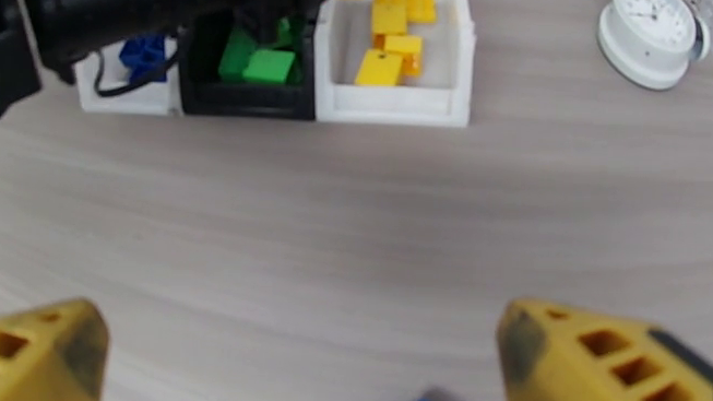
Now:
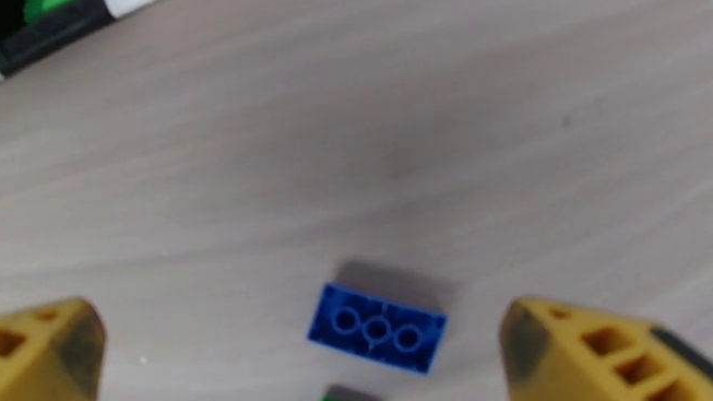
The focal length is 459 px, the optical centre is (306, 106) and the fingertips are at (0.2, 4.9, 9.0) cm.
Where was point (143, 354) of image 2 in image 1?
[232, 400]
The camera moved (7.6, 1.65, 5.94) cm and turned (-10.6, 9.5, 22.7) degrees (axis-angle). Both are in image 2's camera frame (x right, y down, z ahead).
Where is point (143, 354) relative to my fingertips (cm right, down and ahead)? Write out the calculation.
In image 1: (232, 400)
Lens distortion: too large to triangulate
Estimated depth: about 23.5 cm
Right of the camera: about -10.0 cm
Down from the camera: about 15.2 cm
Offset = (right, down, depth) - fingertips = (-10.0, 15.2, 23.5) - (0.2, 4.9, 9.0) = (-10.2, 10.3, 14.5) cm
Between the fingers? no
